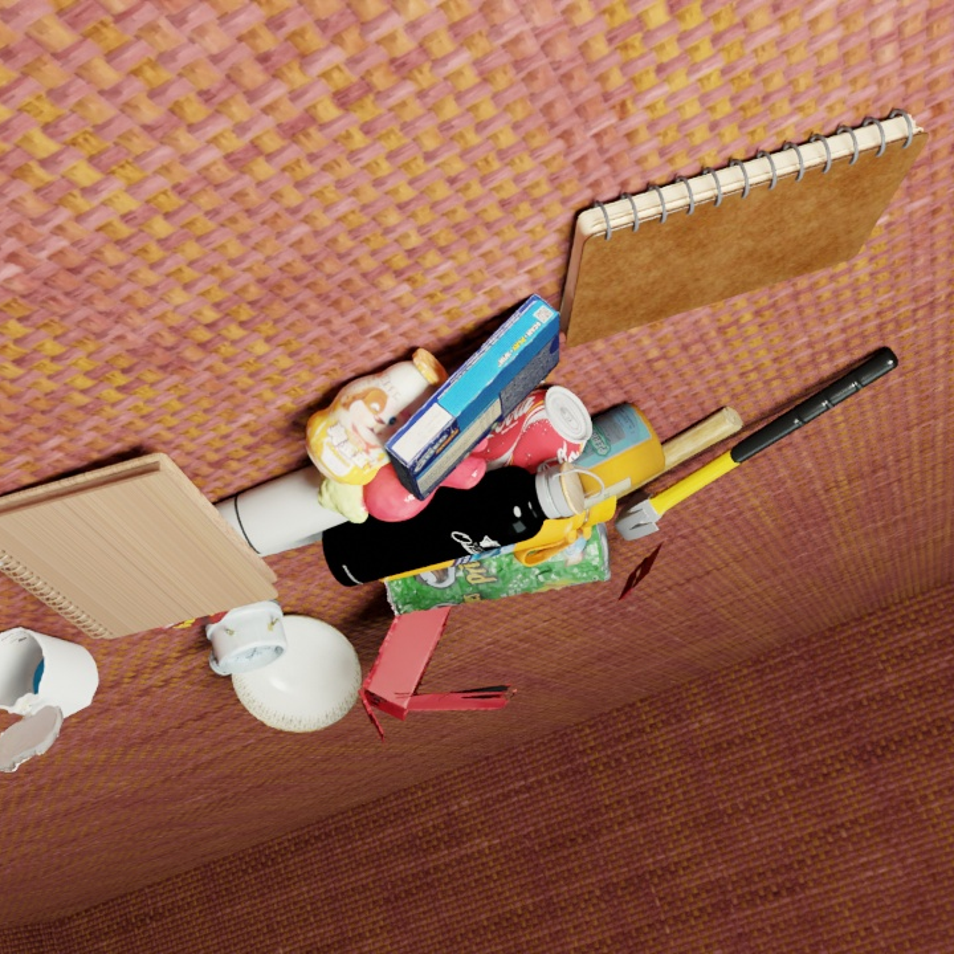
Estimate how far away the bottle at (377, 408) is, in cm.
85.5
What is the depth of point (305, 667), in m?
1.337
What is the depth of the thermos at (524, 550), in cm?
112.3
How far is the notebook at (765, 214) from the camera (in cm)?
80.6
